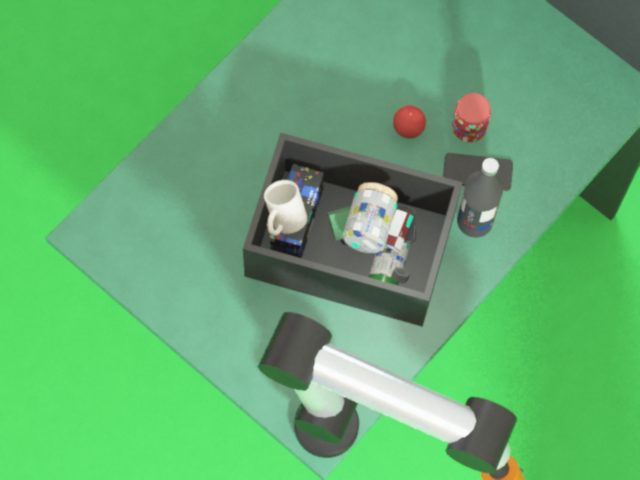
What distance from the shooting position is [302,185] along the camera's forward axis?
12.174 ft

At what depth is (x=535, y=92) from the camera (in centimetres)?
389.9

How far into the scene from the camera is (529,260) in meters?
4.571

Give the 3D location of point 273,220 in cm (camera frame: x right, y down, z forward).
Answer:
(-9.3, -3.9, 363.8)

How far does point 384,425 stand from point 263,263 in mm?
924

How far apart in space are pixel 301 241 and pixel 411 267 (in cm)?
24.8

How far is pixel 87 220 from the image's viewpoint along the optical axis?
148.80 inches

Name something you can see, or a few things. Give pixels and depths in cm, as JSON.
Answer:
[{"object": "mug", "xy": [284, 208], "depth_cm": 359.2}, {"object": "jar", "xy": [471, 117], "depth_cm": 376.7}]

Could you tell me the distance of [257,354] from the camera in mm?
3687

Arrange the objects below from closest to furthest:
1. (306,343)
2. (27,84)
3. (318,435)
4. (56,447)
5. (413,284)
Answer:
(306,343), (318,435), (413,284), (56,447), (27,84)

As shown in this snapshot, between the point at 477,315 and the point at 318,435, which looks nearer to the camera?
the point at 318,435

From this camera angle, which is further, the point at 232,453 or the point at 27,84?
the point at 27,84

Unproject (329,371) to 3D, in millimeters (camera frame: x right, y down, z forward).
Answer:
(17, 232, 3222)

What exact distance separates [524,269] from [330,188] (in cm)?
91.5

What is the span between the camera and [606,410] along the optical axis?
444.1 cm

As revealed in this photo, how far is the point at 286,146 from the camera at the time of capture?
12.125ft

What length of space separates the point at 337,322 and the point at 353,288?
126 millimetres

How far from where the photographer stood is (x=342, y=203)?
149.61 inches
